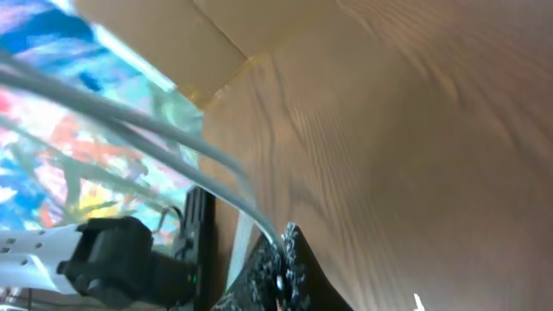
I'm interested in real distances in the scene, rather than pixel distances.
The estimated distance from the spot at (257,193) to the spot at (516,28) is 37.6 centimeters.
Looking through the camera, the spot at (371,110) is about 37.5 centimeters away.
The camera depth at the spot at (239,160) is 53.6 centimeters.
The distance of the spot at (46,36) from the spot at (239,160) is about 64.0 centimeters.
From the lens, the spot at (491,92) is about 27.7 centimeters away.
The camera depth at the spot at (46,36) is 72.0 centimeters.
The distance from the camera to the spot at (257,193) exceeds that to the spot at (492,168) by 20.3 centimeters.
